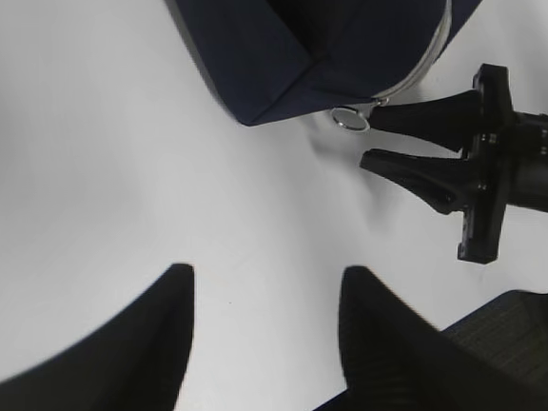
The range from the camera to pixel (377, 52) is 23.9 centimeters.
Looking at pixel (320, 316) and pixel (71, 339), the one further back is pixel (320, 316).
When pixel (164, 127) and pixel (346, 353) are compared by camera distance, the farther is pixel (164, 127).
